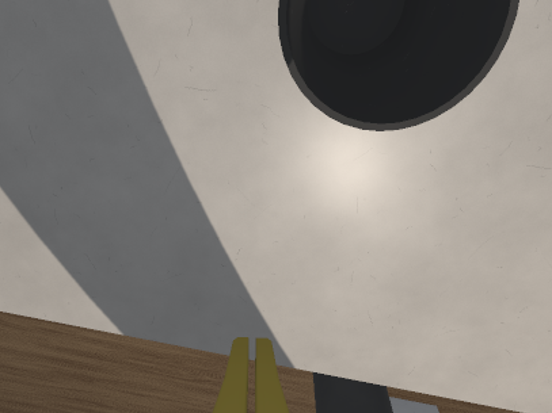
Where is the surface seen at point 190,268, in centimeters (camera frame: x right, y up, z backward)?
(-6.6, -4.8, -34.5)

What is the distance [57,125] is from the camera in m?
0.298

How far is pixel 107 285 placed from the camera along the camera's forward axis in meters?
0.352

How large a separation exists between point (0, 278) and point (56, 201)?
0.304 feet

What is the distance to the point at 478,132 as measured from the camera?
29.9 centimetres

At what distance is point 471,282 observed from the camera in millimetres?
347

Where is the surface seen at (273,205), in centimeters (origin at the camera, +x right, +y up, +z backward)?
(-0.2, 0.0, -32.2)

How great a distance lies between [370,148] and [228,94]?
9.8 centimetres

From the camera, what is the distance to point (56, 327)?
1524 millimetres

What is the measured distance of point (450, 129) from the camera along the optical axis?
0.298 m

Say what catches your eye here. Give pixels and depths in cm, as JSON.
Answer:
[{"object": "cup", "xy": [396, 16], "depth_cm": 26.8}]

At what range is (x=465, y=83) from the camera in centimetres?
18.4

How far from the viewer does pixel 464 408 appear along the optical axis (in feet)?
5.459

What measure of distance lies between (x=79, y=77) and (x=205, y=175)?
0.322 feet
